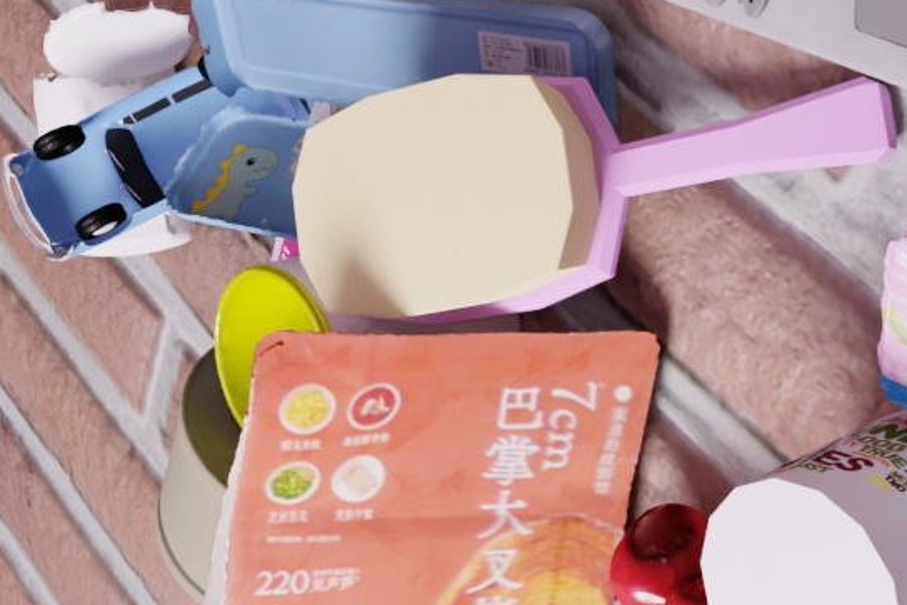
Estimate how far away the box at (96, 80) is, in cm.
78.8
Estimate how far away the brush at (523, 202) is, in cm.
55.4
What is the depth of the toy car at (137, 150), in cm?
73.3
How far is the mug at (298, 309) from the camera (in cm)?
66.1
